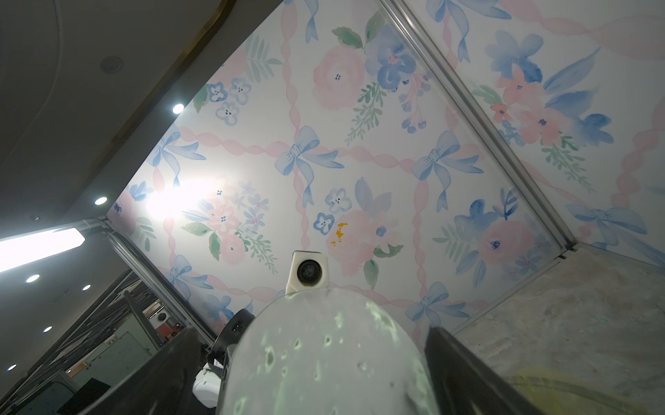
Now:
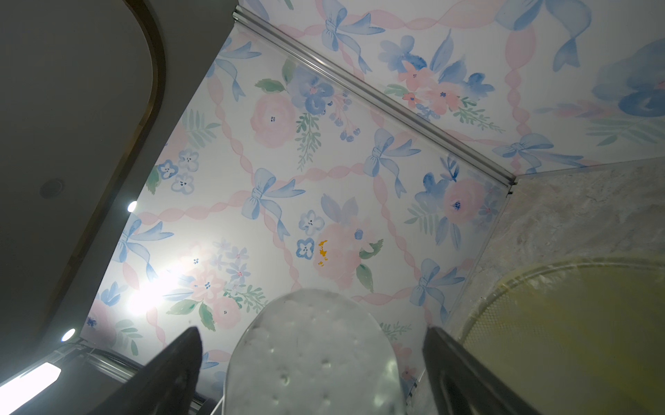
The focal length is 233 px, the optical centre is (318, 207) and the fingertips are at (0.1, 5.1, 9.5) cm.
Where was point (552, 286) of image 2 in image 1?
[579, 409]
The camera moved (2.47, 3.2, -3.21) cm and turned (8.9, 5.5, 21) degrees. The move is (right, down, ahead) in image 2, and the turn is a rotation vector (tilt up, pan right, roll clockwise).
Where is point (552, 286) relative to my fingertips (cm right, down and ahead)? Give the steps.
Same point in image 1: (579, 409)
Lens distortion: small, but non-square pixels can throw off triangulation
Estimated depth ≈ 23.0 cm
Right of the camera ≈ 23.2 cm
Down from the camera ≈ 7.3 cm
Offset = (right, down, depth) − fingertips = (23.2, 7.3, 23.0) − (0.1, 5.1, 9.5) = (23.1, 2.2, 13.5) cm
Between the fingers? no
